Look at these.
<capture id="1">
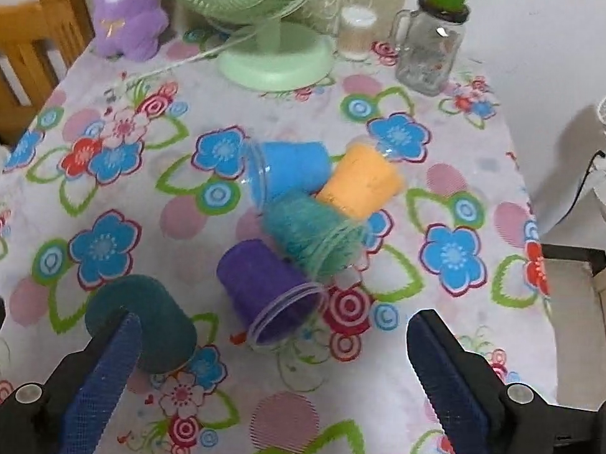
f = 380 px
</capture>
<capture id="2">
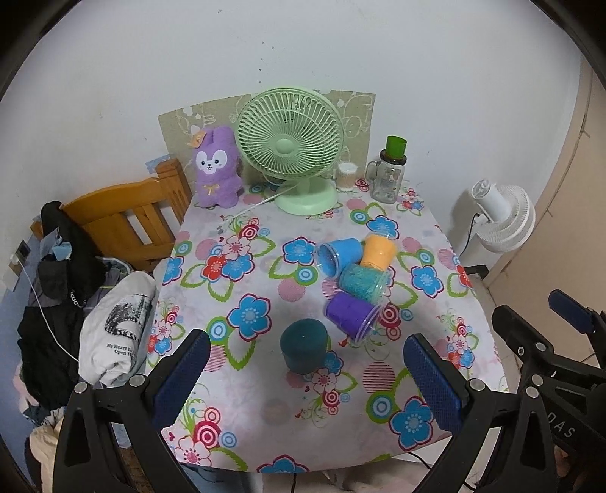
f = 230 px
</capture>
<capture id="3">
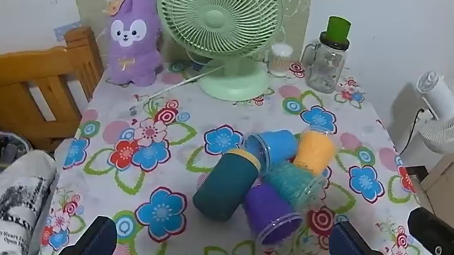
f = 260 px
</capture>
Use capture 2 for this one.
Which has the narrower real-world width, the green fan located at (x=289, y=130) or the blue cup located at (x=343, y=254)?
The blue cup.
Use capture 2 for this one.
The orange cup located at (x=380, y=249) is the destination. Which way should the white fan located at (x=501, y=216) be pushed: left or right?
Left.
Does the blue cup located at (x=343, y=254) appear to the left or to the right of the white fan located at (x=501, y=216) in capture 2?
Left.
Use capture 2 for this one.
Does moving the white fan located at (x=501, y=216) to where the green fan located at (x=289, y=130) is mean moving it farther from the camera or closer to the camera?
Closer.
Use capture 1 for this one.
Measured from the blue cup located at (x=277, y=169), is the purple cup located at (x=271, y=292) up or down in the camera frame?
Down.
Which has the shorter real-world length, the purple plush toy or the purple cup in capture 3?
The purple cup.
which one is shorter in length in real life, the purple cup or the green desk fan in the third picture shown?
The purple cup.
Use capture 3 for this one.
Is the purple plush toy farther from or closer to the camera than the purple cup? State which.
Farther.
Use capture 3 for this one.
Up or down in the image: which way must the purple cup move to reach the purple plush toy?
Up.
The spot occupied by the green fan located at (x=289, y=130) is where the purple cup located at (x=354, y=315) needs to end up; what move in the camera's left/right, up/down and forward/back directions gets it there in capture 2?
10.6 cm left, 32.1 cm up, 2.2 cm forward.
